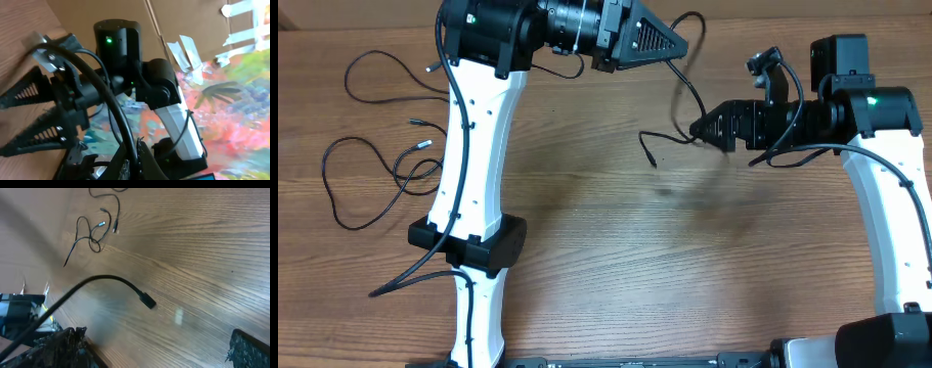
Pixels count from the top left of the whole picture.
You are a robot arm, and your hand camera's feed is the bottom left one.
[request] distance from fingertips to the plug @ (147, 302)? (in m) Just the number.
[reply] 0.345
